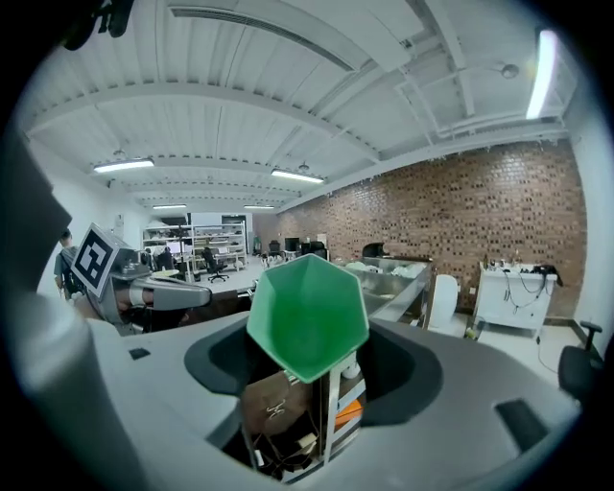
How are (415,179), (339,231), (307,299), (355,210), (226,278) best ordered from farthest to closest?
(226,278) > (339,231) > (355,210) > (415,179) > (307,299)

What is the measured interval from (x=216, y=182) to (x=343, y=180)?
3538mm

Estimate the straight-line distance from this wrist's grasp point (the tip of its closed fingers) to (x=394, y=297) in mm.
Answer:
313

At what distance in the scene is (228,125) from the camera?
1.549 m

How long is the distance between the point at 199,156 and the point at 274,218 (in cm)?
396.1

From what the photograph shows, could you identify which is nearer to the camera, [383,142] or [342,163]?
[383,142]

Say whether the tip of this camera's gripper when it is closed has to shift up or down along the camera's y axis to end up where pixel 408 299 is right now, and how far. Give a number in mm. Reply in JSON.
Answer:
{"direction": "down", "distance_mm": 119}

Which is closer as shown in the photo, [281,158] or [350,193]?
[281,158]

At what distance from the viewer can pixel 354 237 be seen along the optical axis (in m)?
3.142

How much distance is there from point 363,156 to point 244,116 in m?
2.283

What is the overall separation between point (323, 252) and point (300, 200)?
2741 mm

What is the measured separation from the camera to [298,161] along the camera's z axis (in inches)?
113.09

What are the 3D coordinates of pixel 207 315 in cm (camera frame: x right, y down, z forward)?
(-34.4, 24.7, 40.7)

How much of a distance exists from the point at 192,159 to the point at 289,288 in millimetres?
3434

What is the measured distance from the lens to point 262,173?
2.954m

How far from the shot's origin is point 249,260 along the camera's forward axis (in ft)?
18.595

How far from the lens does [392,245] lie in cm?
240.0

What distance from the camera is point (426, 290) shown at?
26.09 inches

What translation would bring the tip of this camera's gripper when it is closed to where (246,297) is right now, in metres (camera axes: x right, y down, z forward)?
(-0.221, 0.149, 0.384)

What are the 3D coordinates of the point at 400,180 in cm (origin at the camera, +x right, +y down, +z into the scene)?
(162.5, -109.8, 216.3)

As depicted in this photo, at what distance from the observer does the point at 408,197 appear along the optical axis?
2.090 metres

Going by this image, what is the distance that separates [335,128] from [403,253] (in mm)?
2307

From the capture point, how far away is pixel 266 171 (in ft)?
9.811

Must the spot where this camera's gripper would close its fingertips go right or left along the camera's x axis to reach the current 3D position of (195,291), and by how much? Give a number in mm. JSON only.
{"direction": "left", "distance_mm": 138}

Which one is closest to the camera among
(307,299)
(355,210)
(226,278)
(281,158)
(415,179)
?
(307,299)

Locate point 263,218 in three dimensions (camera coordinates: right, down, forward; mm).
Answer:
(-1855, -1046, 5815)

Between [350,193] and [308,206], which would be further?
[308,206]
